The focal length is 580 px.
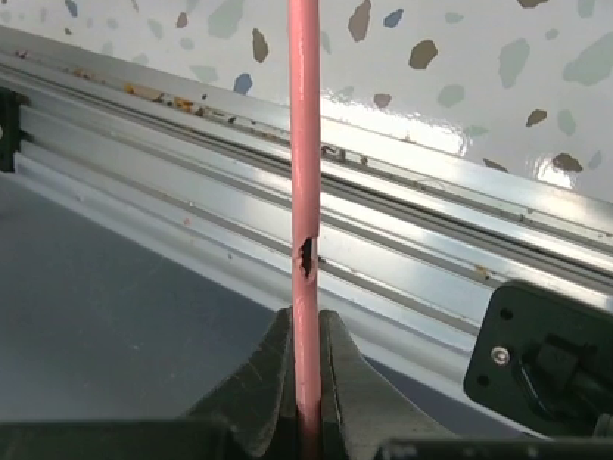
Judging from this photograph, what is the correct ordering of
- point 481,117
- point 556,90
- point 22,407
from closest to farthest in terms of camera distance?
point 556,90, point 481,117, point 22,407

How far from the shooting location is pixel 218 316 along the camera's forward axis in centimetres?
40.8

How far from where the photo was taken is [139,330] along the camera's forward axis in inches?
18.12

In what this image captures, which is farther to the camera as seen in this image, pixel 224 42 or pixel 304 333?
pixel 224 42

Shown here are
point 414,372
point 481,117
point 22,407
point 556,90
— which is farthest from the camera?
point 22,407

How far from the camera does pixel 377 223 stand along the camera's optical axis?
326mm

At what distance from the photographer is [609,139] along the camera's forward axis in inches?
9.93

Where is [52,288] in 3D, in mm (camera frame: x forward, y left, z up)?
(517, 227, -52)

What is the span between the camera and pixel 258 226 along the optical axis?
14.65 inches

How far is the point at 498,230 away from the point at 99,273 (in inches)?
12.73

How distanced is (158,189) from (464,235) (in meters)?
0.222

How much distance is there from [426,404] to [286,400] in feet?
0.875

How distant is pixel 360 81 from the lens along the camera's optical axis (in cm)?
31.3

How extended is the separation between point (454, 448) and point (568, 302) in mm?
269

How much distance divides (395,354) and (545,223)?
11.4 cm

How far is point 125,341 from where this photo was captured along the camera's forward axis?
0.473 m

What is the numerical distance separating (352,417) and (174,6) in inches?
13.85

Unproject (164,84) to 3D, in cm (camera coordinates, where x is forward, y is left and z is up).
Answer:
(39.7, 9.6, 9.8)

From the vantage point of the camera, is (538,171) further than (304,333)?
Yes

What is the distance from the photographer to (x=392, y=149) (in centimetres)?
31.4

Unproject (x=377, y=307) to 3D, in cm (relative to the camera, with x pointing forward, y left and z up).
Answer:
(33.5, -4.1, -4.5)

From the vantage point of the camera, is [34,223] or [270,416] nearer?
[270,416]

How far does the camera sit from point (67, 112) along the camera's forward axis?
1.497 feet
